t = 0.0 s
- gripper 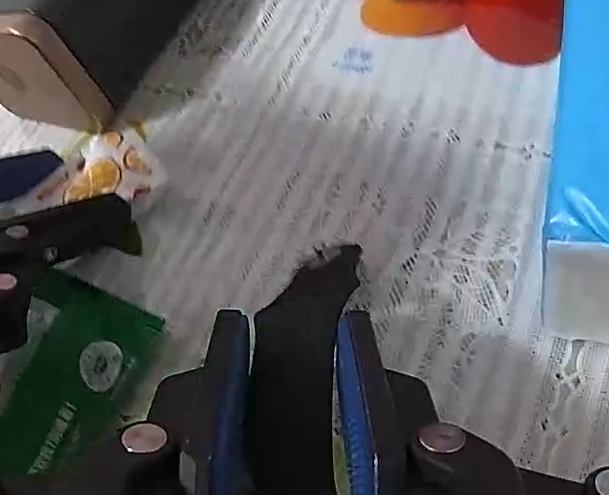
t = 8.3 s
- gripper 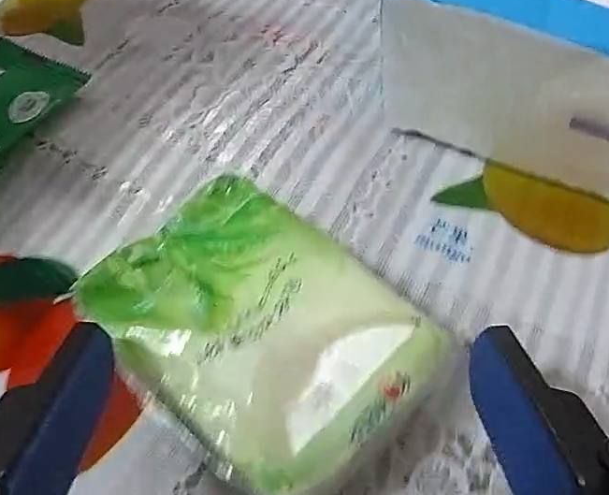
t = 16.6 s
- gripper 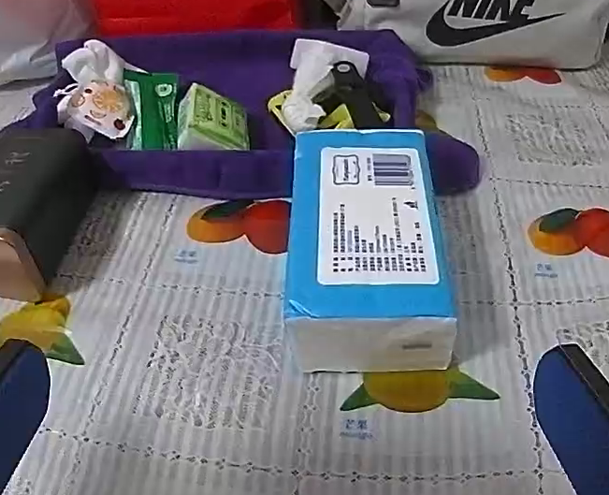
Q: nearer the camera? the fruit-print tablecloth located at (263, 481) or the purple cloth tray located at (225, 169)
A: the fruit-print tablecloth
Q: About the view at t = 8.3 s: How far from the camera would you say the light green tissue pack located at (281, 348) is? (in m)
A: approximately 0.123 meters
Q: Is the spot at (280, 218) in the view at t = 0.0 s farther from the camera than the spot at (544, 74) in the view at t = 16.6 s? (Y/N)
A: N
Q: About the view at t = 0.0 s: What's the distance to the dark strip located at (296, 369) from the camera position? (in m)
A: approximately 0.127 meters
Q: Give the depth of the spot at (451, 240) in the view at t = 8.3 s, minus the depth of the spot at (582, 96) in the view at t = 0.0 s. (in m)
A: 0.059 meters
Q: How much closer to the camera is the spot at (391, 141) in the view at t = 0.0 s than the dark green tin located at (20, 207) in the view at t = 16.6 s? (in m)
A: 0.162 meters
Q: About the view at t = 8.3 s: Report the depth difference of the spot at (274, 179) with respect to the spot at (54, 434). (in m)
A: approximately 0.094 meters
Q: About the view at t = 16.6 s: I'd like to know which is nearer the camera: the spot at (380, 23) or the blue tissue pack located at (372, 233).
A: the blue tissue pack located at (372, 233)
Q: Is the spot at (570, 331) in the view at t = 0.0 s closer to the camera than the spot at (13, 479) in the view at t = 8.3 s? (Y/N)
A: N
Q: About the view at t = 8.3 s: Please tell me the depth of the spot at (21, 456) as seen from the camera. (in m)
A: approximately 0.073 meters
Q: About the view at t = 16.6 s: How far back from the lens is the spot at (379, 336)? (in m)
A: approximately 0.298 meters
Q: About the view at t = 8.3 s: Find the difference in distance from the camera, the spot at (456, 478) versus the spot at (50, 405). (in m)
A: approximately 0.042 meters
